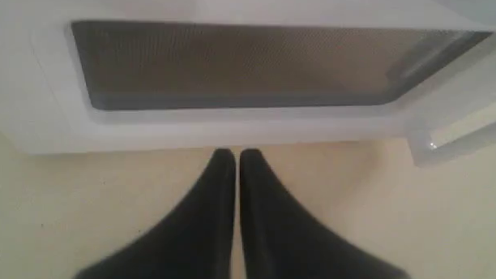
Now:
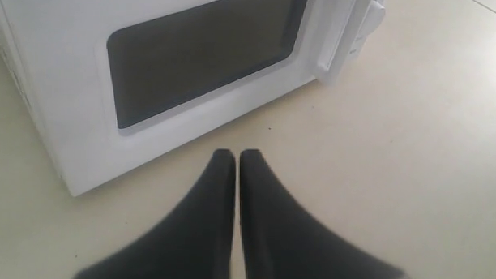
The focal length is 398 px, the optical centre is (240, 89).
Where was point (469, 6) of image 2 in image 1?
out of view
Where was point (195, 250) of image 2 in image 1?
on the gripper
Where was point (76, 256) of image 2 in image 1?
[43, 232]
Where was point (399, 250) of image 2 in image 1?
[416, 220]
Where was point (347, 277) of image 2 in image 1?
on the gripper
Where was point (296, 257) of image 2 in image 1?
on the gripper
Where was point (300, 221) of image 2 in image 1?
on the gripper
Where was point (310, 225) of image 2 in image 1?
on the gripper
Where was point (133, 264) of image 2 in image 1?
on the gripper
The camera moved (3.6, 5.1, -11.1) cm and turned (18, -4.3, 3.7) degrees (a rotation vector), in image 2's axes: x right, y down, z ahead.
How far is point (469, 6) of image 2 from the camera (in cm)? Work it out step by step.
Same point in image 1: out of view, so can't triangulate
Depth by eye ≈ 79.4 cm
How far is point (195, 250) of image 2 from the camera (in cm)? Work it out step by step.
Same point in image 1: it moves with the camera, so can't triangulate
Depth by eye ≈ 6.4 cm
